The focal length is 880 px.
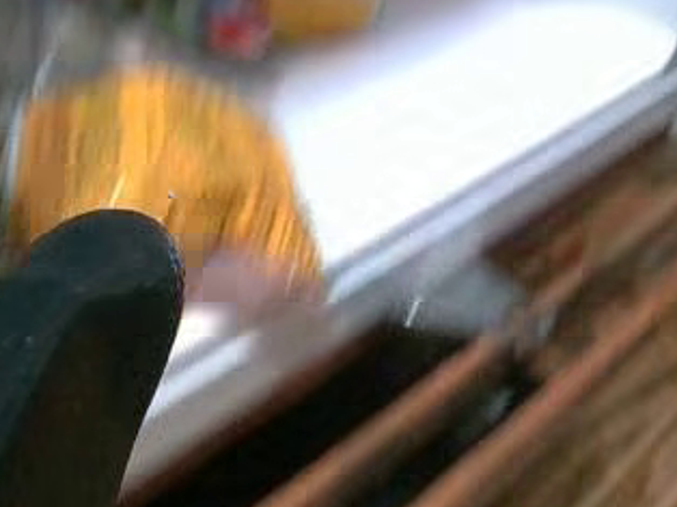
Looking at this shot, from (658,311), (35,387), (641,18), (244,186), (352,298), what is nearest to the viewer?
(35,387)

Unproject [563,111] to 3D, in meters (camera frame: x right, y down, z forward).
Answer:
(0.103, -0.064, 0.389)

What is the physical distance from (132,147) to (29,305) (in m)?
0.16

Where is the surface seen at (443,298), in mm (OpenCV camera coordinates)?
(39, 17, 327)

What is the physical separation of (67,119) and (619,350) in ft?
0.70

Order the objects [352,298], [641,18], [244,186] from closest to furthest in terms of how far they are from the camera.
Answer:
[244,186]
[352,298]
[641,18]

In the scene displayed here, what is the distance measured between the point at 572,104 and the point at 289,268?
195 mm

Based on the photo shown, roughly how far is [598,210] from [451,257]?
0.11m

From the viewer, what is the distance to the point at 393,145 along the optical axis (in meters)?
0.36

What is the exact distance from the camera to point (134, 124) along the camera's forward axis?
0.769 ft

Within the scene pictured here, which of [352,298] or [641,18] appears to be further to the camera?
[641,18]

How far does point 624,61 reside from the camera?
0.42 metres

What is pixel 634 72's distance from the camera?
0.42m

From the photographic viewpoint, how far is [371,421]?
0.29 meters

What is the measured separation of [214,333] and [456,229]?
0.345 ft

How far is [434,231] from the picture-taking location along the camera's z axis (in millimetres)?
318

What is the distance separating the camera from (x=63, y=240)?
0.09 metres

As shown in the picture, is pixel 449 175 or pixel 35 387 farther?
pixel 449 175

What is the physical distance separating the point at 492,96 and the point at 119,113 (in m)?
0.21

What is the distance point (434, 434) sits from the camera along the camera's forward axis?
0.981 ft

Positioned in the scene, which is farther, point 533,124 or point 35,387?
point 533,124

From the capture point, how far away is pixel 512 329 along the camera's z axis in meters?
0.33

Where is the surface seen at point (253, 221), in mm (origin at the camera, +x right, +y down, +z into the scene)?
(-24, -9, 249)
